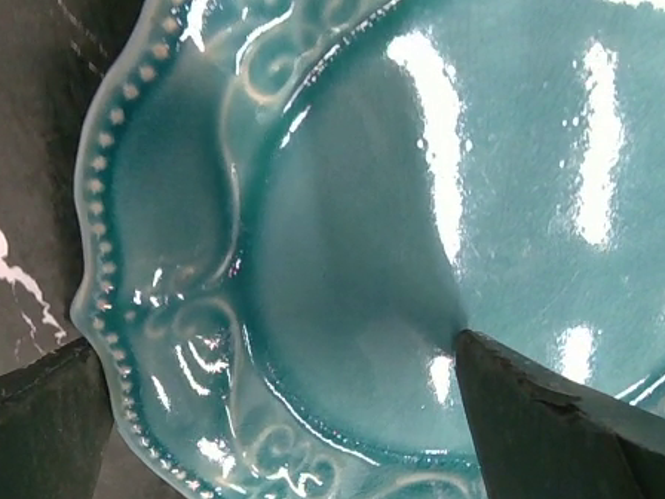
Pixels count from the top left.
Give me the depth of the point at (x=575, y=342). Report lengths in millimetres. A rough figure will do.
The point at (x=575, y=342) has a depth from the camera of 161 millimetres.
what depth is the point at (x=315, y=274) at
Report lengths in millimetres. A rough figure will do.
From the lens, the point at (x=315, y=274) is about 139 millimetres away.
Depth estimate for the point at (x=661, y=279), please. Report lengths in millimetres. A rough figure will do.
Looking through the camera, the point at (x=661, y=279) is about 159 millimetres away.
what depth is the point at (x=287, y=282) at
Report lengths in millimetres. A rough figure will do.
The depth of the point at (x=287, y=282) is 139 millimetres.
